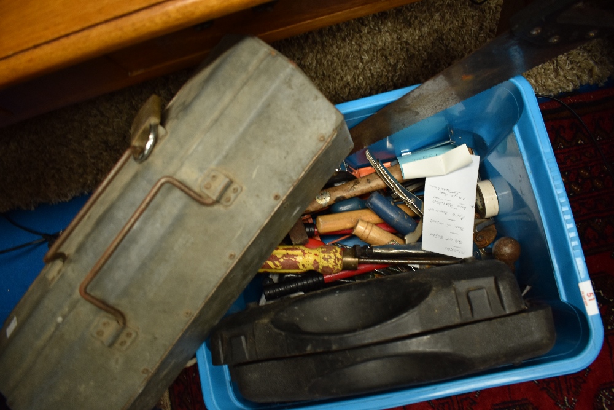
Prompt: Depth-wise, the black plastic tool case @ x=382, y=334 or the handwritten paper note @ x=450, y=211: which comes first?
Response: The black plastic tool case

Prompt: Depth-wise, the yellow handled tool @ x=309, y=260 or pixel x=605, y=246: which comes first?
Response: The yellow handled tool @ x=309, y=260

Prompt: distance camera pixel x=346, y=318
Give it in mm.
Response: 483 millimetres

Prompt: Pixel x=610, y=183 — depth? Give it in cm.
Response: 68.7 centimetres

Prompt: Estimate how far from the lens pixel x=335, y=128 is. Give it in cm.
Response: 43.7 centimetres

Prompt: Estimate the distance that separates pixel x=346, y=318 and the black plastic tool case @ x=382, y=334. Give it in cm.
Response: 4.5 centimetres

